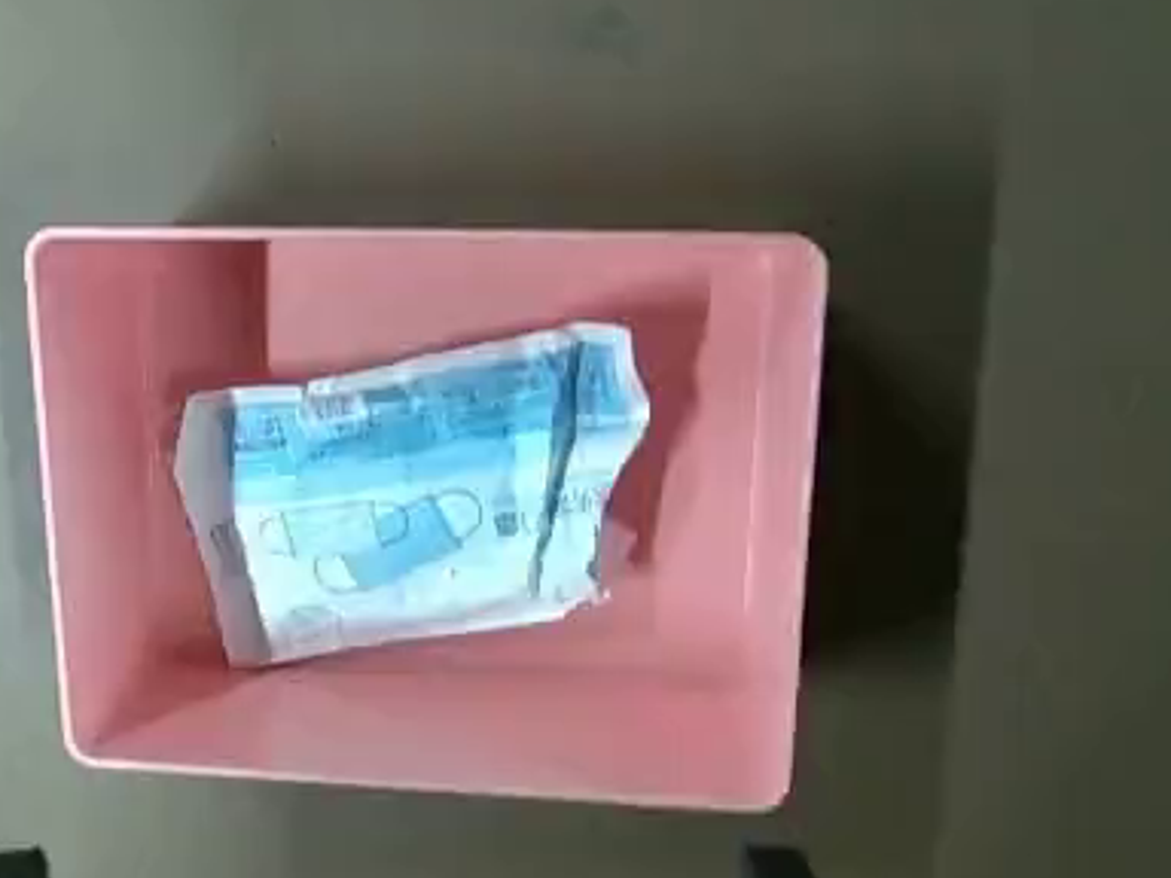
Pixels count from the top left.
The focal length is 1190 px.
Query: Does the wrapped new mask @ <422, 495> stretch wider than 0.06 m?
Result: Yes.
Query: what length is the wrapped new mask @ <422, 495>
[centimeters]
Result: Approx. 21.7 cm.
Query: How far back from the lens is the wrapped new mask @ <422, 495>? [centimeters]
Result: Approx. 57.0 cm.
